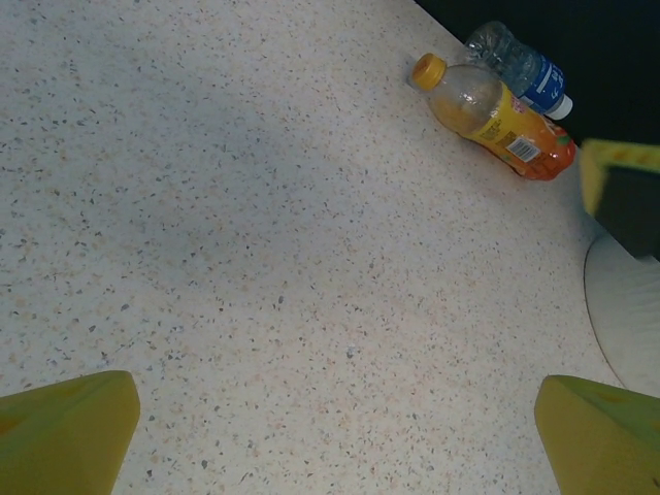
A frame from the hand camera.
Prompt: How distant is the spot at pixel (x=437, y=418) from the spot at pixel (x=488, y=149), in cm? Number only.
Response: 30.4

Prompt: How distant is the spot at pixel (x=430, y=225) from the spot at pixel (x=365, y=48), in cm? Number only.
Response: 18.8

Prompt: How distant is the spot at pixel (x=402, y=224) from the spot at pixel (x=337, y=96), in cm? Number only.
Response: 12.8

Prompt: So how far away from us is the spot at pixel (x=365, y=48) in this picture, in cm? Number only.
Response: 39.8

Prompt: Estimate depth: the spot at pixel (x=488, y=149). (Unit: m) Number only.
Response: 0.460

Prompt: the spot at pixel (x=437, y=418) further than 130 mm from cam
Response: Yes.

